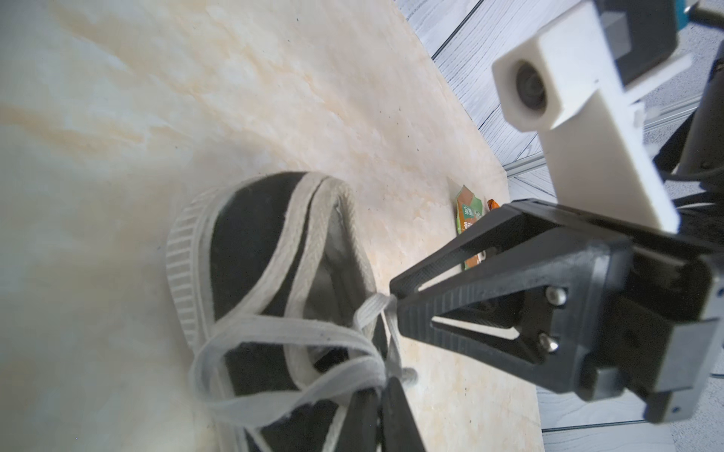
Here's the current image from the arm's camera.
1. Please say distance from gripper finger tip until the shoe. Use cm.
5 centimeters.
